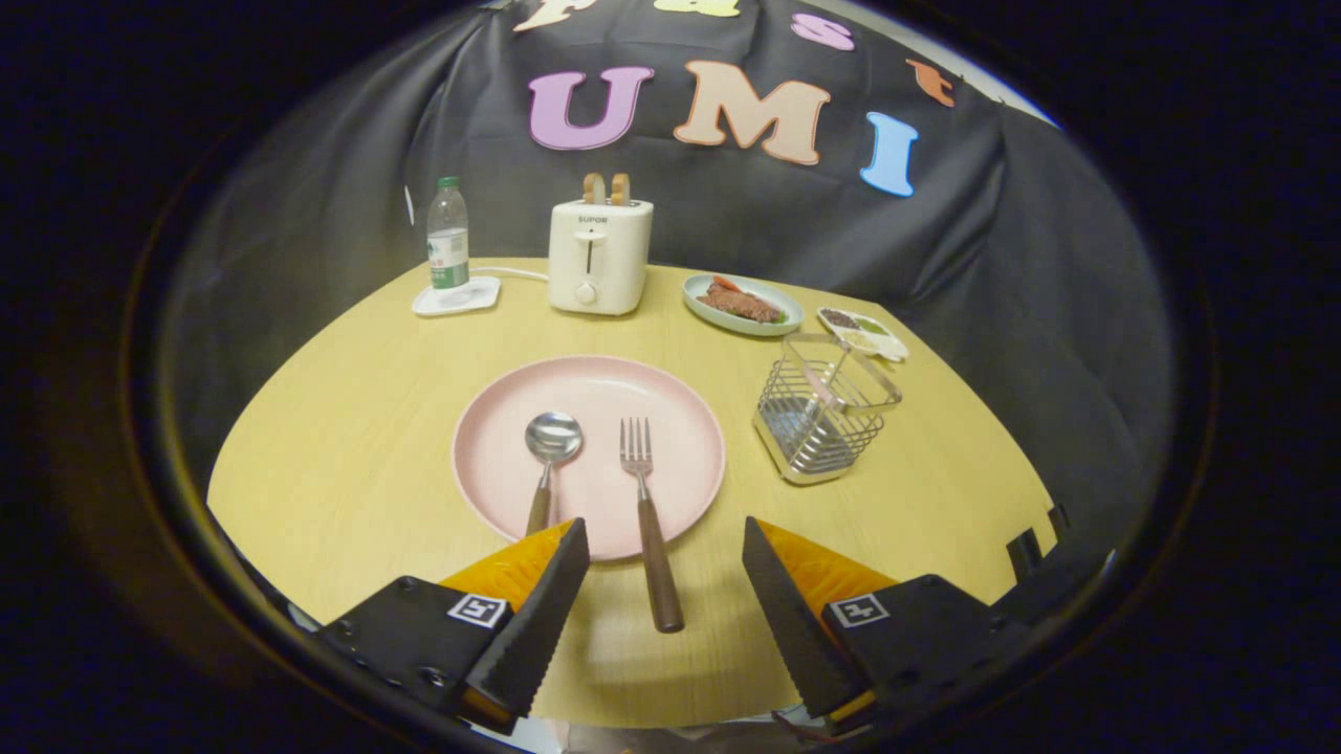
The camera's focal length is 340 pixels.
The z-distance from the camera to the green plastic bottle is 0.33 m.
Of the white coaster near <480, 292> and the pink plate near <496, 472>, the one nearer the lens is the pink plate.
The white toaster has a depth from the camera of 0.38 m.
